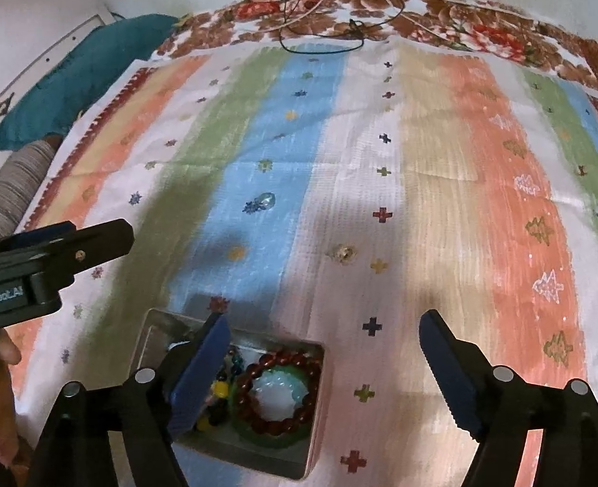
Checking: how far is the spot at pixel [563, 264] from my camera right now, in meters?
0.219
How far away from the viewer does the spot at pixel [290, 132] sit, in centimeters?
38.0
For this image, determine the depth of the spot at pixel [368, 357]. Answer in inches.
8.6
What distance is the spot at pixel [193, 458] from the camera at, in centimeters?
18.8
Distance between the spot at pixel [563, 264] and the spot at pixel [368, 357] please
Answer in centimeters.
24.1
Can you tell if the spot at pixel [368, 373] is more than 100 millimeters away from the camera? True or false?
True.
